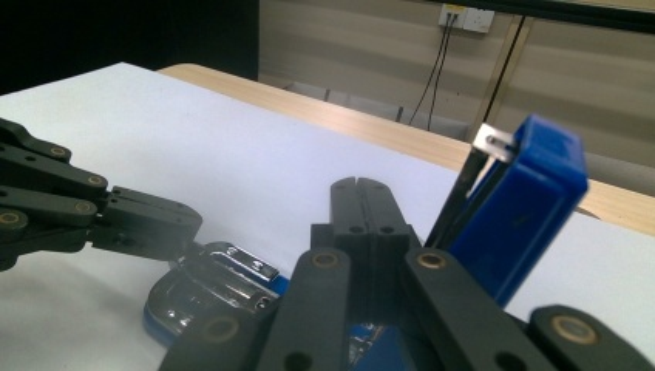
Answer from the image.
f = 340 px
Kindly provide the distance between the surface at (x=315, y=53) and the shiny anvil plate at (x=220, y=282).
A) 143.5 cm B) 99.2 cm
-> A)
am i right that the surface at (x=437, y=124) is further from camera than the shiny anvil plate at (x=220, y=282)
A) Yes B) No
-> A)
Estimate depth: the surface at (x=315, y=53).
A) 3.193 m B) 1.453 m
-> B)
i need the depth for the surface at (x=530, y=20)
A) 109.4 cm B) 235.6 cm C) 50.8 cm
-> A)
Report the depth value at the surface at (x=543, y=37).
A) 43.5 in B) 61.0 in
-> A)
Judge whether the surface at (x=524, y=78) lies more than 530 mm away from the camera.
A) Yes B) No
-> A)
